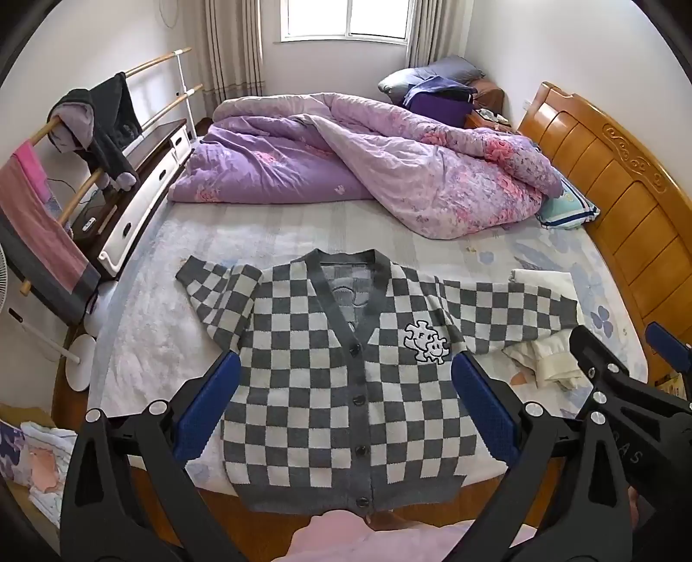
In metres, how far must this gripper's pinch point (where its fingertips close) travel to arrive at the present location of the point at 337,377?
0.505

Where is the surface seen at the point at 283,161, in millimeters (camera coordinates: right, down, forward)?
(-258, -475, 973)

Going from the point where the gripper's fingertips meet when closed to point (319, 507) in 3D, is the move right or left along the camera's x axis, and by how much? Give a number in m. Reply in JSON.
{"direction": "left", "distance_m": 0.060}

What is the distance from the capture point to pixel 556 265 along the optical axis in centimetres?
86.2

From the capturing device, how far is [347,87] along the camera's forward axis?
2690mm

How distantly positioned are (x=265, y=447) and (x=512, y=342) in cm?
67.7

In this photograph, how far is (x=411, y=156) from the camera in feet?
3.041

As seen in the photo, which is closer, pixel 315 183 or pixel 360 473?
pixel 360 473

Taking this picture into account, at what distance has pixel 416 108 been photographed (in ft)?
6.187

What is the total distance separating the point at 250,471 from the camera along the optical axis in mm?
450

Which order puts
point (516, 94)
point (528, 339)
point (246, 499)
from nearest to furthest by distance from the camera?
1. point (246, 499)
2. point (528, 339)
3. point (516, 94)

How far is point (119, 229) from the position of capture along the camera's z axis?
47.34 inches

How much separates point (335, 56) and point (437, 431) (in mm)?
3506

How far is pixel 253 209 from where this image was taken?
3.023 ft

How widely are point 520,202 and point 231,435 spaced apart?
4.004ft

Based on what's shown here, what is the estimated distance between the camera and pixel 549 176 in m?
0.816

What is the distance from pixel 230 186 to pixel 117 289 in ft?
1.884

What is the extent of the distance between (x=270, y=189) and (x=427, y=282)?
2.071 feet

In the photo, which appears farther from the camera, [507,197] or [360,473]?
[507,197]

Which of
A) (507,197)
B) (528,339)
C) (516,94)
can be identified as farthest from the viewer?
(516,94)

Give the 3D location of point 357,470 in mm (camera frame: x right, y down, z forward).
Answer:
(21, 409, 471)

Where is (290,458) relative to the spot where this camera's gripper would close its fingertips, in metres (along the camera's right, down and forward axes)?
(-0.124, 0.355, 0.350)

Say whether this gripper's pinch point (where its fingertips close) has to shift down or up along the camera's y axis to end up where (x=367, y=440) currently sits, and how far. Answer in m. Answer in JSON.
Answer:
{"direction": "down", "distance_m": 0.317}

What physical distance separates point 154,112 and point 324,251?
2.346 meters

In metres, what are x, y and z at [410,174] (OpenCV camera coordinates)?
(0.223, -0.377, 0.888)

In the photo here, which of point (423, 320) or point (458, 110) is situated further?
point (458, 110)

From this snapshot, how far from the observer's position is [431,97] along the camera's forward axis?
178.6cm
